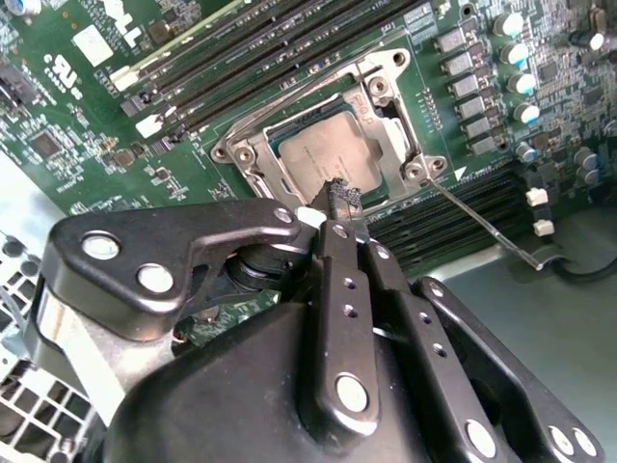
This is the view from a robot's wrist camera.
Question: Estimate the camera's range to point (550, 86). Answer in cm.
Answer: 17.3

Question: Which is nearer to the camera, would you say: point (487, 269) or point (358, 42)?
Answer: point (358, 42)

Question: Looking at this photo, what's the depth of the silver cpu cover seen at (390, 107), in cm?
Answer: 17.6

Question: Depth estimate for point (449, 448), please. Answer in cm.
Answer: 6.4

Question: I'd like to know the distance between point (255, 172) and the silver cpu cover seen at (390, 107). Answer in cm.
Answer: 7.1

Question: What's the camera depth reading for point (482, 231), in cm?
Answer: 21.4

